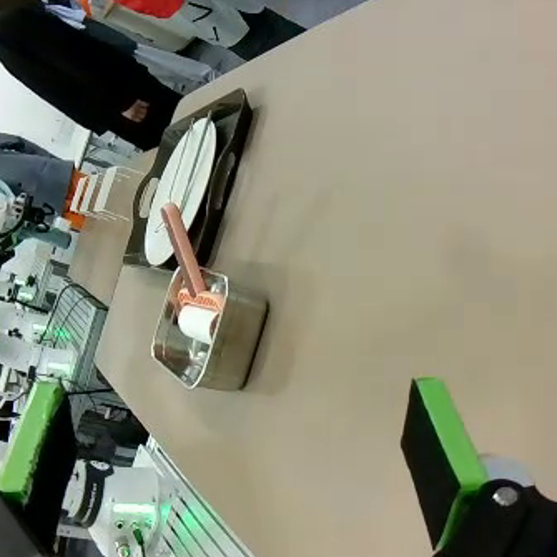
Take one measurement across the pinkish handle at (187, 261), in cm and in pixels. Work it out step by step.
Real size: about 10.6 cm
Edges: (167, 203), (198, 293)
Size in pixels = sqrt((198 - 167)^2 + (293 - 203)^2) = 95 px
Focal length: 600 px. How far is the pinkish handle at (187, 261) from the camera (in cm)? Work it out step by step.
Depth = focal length * real size / size in pixels = 600 * 10.6 / 95 = 66.9 cm
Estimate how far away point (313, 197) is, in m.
0.62
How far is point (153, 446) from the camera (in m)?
1.17
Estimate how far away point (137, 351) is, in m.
0.97
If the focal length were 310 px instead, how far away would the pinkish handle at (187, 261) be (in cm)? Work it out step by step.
Depth = focal length * real size / size in pixels = 310 * 10.6 / 95 = 34.6 cm
